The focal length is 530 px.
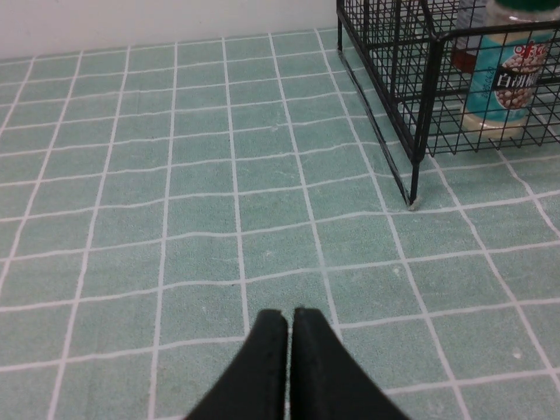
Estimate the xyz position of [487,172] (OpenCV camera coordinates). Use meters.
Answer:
(0.147, -0.026, 0.375)

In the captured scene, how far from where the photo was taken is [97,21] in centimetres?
54.7

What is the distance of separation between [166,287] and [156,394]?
0.226 ft

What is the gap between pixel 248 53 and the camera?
1.725 ft

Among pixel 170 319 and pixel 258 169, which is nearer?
pixel 170 319

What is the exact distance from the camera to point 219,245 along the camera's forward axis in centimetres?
33.1

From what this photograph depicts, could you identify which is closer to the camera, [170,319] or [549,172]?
[170,319]

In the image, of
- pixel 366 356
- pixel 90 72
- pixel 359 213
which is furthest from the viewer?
pixel 90 72

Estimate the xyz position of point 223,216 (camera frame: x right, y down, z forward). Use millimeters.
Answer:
(-38, 4, 350)

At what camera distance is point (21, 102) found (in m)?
0.471

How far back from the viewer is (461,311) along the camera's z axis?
286mm

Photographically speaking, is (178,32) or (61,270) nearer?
(61,270)

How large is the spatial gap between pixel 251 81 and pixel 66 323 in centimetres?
27.7

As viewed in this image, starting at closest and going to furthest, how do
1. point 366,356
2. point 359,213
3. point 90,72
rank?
point 366,356 < point 359,213 < point 90,72

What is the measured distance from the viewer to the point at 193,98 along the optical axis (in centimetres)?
46.3

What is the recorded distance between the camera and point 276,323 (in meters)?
0.105

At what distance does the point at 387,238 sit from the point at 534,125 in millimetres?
180

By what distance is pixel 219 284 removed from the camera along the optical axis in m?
0.306

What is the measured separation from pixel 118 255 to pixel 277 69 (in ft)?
0.830

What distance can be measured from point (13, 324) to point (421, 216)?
25.2cm

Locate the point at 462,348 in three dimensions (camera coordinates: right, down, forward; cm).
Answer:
(9.3, 7.1, 26.9)

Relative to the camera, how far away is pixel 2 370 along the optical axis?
0.270 metres

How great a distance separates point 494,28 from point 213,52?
0.312m
